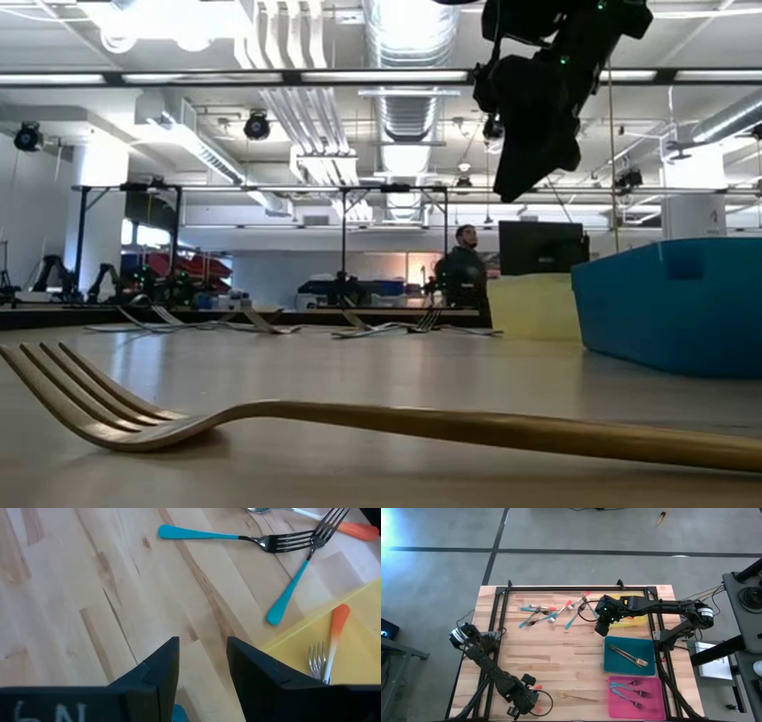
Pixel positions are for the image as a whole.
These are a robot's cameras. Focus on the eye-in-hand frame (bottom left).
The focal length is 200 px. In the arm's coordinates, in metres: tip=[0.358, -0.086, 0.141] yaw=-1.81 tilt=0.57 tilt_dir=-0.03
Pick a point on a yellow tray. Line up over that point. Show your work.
Yellow tray: at (357, 635)
Where the gripper would land: (212, 651)
Gap right in the picture ≈ 0.177 m
Gap up in the picture ≈ 0.020 m
Picture right, in the arm's axes = (cos(yaw), sin(yaw)) = (cos(-1.81), sin(-1.81)) = (-0.237, -0.972)
Picture up, in the arm's axes = (-sin(yaw), cos(yaw)) = (0.972, -0.237)
Move = gap right · picture right + gap up · picture up = 0.177 · (-0.237, -0.972) + 0.020 · (0.972, -0.237) = (-0.023, -0.177) m
Goal = tip + move = (0.358, -0.086) + (-0.023, -0.177) = (0.335, -0.263) m
Distance to move = √((-0.023)² + (-0.177)²) = 0.178 m
Lined up before the move (within 0.02 m)? 0.178 ≥ 0.02, so no
